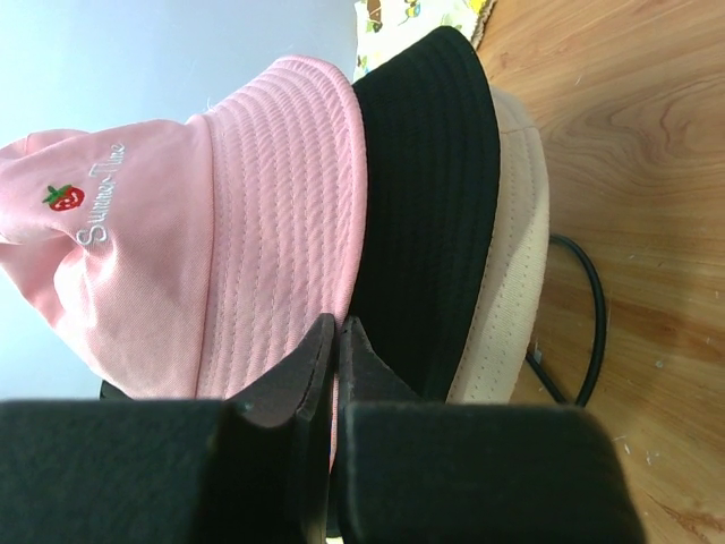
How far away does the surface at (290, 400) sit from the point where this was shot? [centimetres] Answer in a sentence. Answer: The estimated depth of the surface at (290, 400) from the camera is 7.8 cm.
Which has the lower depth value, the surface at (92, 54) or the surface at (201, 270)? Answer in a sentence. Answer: When the surface at (92, 54) and the surface at (201, 270) are compared by distance to the camera, the closer is the surface at (201, 270).
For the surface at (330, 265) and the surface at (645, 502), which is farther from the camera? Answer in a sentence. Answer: Of the surface at (330, 265) and the surface at (645, 502), the one sitting further away is the surface at (645, 502).
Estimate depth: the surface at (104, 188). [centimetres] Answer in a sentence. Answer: The camera is separated from the surface at (104, 188) by 16.5 cm.
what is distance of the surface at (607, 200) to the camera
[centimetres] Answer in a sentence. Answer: The distance between the lens and the surface at (607, 200) is 24.5 cm.
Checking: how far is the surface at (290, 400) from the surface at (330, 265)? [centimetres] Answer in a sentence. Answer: The Euclidean distance from the surface at (290, 400) to the surface at (330, 265) measures 7.4 cm.
